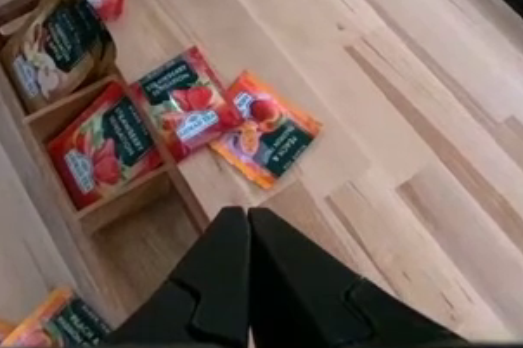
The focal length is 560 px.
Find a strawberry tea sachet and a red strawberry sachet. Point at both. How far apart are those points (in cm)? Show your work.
Strawberry tea sachet: at (262, 148), depth ≈ 41.3 cm
Red strawberry sachet: at (177, 94), depth ≈ 42.9 cm
Difference in the image plane ≈ 7.5 cm
Depth difference = 42.9 - 41.3 = 1.6 cm
Straight-line distance = sqrt(difference in the image plane^2 + depth difference^2) = sqrt(7.5^2 + 1.6^2) = 7.7 cm
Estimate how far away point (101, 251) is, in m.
0.39
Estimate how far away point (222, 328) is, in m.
0.06
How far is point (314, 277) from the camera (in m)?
0.07
